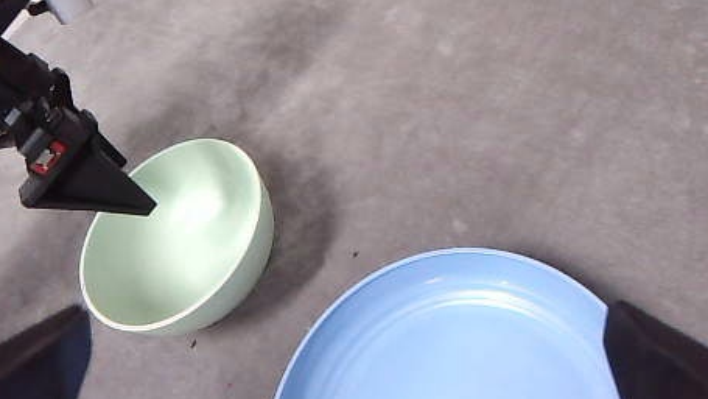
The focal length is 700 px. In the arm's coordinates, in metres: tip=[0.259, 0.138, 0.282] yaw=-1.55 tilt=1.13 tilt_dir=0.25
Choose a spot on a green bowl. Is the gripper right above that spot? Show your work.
Green bowl: at (167, 271)
Where the gripper would land: below the picture
Error right in the picture: about -0.246 m
Error up in the picture: about 0.197 m
Picture right, in the arm's axes = (cos(yaw), sin(yaw)) = (cos(-1.55), sin(-1.55)) = (0.021, -1.000)
Picture up, in the arm's axes = (-sin(yaw), cos(yaw)) = (1.000, 0.021)
Move = error right * picture right + error up * picture up = -0.246 * (0.021, -1.000) + 0.197 * (1.000, 0.021) = (0.192, 0.250) m
New position = tip + move = (0.259, 0.138) + (0.192, 0.250) = (0.451, 0.388) m
Length of the move = sqrt(0.192^2 + 0.250^2) = 0.315 m
Lined up (within 0.02 m)? 0.315 >= 0.02, so no
